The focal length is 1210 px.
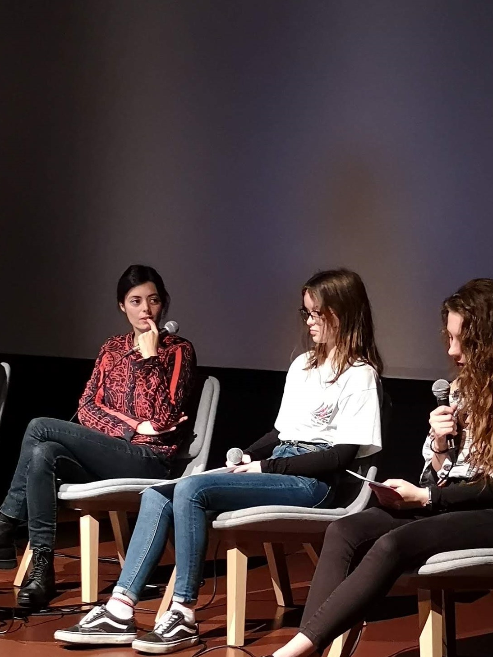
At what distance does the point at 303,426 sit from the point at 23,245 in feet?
10.7

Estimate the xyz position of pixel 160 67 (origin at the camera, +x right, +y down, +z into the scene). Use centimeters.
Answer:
(-42, -126, 595)

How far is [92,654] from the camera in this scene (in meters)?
3.54

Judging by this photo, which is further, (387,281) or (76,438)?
(387,281)

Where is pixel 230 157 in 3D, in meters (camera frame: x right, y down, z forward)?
(-0.07, -0.79, 5.68)

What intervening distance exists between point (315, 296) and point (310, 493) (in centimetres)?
62

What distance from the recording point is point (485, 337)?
3238mm

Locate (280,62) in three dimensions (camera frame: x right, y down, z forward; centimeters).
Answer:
(15, -118, 551)

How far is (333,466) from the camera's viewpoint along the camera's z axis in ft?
11.9

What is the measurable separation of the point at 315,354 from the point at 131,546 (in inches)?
33.0

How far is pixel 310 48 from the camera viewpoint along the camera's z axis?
542cm

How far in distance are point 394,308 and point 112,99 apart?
1.98 metres

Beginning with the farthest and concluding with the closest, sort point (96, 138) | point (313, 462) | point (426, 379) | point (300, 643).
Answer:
point (96, 138) → point (426, 379) → point (313, 462) → point (300, 643)

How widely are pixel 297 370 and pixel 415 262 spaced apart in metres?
1.40

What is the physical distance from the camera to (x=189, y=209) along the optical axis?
5826 millimetres

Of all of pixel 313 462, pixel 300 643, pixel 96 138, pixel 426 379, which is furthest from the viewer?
pixel 96 138

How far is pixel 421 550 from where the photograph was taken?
305 centimetres

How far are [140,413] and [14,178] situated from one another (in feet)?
9.22

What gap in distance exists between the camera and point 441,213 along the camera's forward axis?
5.08 meters

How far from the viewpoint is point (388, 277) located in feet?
17.1

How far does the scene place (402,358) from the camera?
5.14 meters

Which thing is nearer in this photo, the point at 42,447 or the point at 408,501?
the point at 408,501

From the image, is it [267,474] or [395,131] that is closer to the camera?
[267,474]
